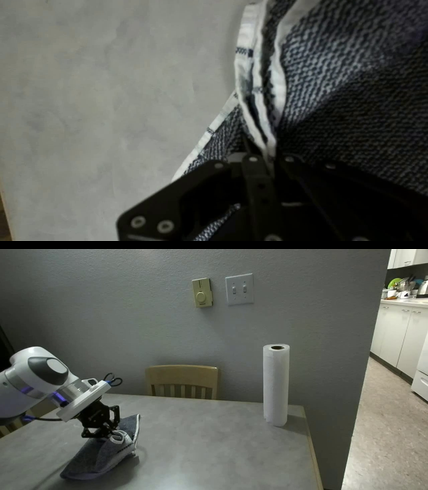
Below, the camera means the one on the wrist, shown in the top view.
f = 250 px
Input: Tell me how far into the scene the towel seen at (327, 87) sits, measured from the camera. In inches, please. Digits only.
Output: 5.7
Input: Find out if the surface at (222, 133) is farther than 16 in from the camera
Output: no
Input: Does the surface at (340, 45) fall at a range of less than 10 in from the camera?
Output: yes
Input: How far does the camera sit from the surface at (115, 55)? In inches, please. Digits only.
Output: 10.3
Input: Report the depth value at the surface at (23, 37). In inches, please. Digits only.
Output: 11.8
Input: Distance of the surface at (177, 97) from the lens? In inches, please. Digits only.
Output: 9.5
